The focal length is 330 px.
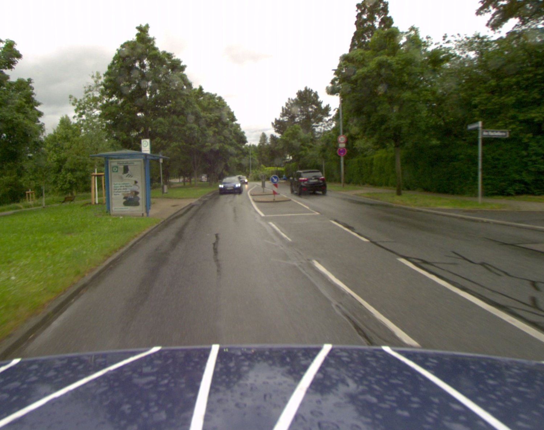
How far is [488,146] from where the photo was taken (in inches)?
614

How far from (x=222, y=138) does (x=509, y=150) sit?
26355mm

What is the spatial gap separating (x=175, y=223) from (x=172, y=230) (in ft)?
4.57

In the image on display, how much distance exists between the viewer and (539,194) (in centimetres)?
1484

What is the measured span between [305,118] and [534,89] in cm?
3671

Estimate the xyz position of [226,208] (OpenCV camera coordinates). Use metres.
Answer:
(-2.29, -0.31, 15.63)

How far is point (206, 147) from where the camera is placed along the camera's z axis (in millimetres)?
36615

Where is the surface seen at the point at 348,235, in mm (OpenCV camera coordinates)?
(1822, 466, 8965)

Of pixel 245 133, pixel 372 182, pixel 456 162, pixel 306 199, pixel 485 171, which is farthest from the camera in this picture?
pixel 245 133

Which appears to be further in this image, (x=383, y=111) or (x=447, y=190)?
(x=447, y=190)

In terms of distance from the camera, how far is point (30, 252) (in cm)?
624

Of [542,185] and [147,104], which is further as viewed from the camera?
[147,104]

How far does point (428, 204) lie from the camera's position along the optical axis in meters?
14.8

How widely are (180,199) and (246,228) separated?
13.1 meters

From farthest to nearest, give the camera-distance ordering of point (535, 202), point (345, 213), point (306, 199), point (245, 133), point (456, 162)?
point (245, 133), point (306, 199), point (456, 162), point (535, 202), point (345, 213)

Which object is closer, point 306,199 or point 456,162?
point 456,162

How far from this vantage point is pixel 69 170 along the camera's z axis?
117 ft

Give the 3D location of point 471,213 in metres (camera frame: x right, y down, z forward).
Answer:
(6.35, -0.13, 12.29)

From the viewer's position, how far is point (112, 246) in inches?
278

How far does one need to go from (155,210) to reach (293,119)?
36.1m

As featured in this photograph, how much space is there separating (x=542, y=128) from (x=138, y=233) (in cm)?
1804

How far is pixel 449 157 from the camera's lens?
17.3 meters

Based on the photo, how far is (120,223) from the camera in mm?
10134
